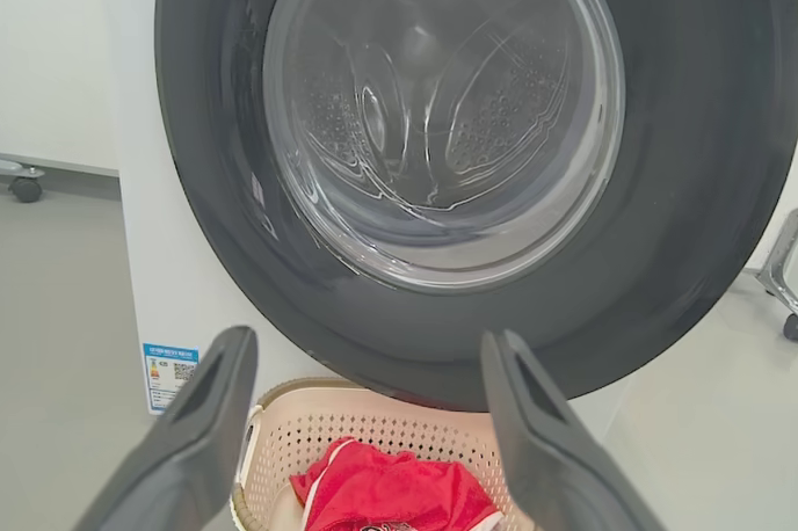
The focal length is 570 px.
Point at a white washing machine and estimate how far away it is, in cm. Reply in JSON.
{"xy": [458, 37], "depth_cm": 45.7}
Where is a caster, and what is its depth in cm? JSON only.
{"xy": [26, 188], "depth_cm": 113.1}
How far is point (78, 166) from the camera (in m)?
1.16
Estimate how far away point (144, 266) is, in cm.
55.2
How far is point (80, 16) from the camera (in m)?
1.01
